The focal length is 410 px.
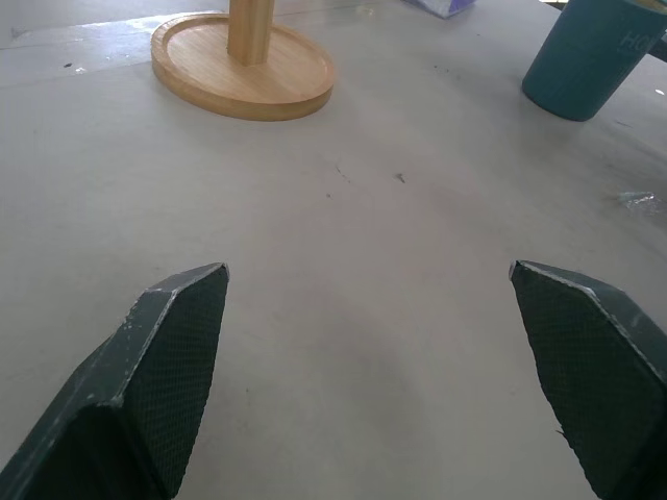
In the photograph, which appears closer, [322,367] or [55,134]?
[322,367]

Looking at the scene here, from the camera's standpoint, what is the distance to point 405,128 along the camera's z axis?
0.277 metres

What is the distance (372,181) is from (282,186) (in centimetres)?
5.2

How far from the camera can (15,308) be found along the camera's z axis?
134 mm

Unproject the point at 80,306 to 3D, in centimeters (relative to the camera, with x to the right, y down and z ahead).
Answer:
(-8.6, 1.9, 14.0)

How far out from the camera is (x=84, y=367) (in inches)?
2.38

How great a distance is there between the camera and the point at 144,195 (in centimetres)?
18.2

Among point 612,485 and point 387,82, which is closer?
point 612,485

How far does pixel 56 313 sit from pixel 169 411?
0.096 metres

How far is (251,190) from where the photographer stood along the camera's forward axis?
0.201 meters

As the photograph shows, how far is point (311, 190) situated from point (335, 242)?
1.47 inches

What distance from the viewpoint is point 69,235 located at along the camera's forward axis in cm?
15.8

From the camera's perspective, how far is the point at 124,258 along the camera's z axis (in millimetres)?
157

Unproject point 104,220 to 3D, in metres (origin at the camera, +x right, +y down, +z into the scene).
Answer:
(-0.093, -0.013, 0.167)

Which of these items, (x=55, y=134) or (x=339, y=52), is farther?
(x=339, y=52)

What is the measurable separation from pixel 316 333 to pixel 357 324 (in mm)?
17

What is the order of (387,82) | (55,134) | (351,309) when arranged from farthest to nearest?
(387,82) > (55,134) > (351,309)

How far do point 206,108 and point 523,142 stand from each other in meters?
0.227

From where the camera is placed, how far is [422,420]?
13.8 centimetres

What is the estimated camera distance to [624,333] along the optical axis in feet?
0.207

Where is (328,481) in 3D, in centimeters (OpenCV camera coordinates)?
(-0.1, 6.7, 11.9)

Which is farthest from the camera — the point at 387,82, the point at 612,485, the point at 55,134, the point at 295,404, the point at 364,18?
the point at 364,18

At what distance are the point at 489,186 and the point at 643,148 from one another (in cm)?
20.7
